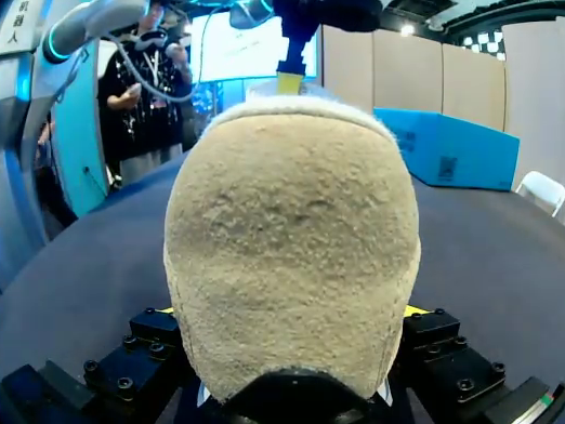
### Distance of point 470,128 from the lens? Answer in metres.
Around 0.308 metres.

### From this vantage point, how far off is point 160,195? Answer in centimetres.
Around 35.8 centimetres.

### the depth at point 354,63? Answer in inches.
Around 69.0 inches.

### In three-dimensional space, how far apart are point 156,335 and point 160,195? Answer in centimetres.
Around 34.4 centimetres.

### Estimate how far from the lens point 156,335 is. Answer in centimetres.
Around 6.5 centimetres.

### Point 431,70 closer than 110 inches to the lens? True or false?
True.

